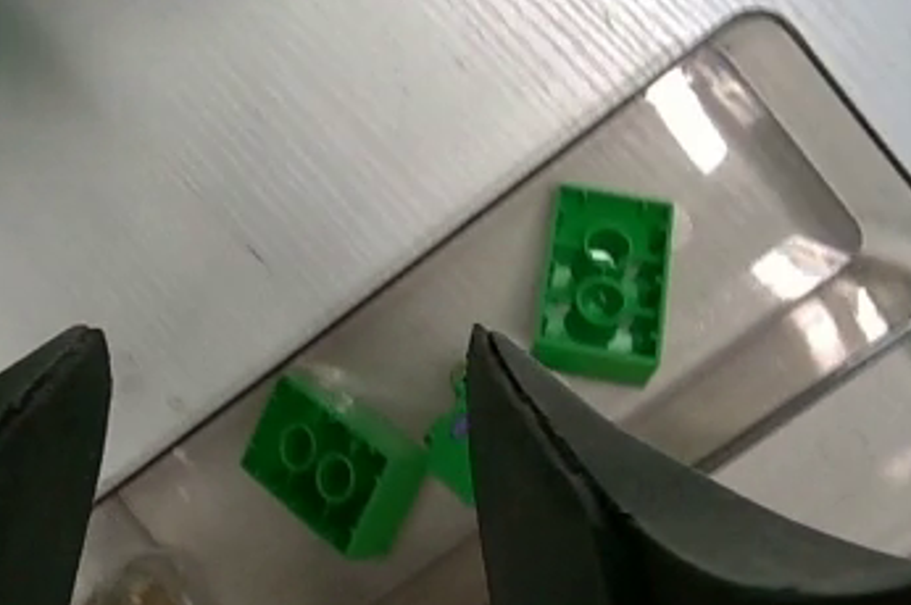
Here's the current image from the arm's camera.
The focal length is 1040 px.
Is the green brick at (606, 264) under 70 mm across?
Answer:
Yes
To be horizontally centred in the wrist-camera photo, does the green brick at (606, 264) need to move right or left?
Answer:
Left
